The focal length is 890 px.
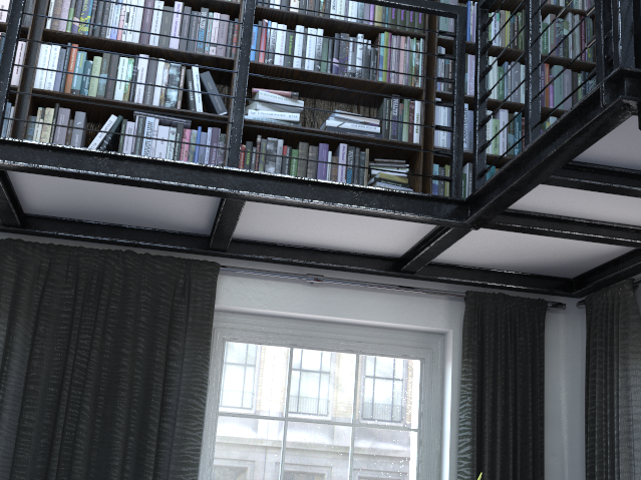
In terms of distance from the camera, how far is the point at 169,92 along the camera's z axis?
3.95m

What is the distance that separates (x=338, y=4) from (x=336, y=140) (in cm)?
68

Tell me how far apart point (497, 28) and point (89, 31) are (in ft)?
6.40

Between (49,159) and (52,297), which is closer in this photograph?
(49,159)

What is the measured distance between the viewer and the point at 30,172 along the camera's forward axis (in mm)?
3121

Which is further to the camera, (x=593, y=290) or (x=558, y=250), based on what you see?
(x=593, y=290)

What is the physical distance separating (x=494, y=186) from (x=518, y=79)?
1368 mm

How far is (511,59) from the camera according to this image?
174 inches

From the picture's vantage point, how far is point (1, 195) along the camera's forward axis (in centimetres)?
344

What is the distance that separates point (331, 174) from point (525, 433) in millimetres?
1470

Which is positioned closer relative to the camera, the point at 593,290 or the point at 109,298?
the point at 109,298

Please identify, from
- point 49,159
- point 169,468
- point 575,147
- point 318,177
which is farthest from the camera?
point 318,177

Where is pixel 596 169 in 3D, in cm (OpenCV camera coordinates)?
(90, -23, 289)

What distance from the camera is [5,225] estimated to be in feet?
12.6

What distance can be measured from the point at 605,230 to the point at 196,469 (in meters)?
1.95

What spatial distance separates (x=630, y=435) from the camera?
3613 millimetres

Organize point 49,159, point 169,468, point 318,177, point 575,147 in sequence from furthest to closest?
1. point 318,177
2. point 169,468
3. point 49,159
4. point 575,147

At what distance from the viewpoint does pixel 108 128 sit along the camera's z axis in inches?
152

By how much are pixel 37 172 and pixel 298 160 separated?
1.26 metres

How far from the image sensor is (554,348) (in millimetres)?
4287

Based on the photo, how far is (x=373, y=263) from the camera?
4.16 m

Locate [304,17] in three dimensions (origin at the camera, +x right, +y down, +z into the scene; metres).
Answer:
(-0.08, -1.05, 4.18)

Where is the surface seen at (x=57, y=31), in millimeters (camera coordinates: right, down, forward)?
(-1151, -914, 3905)
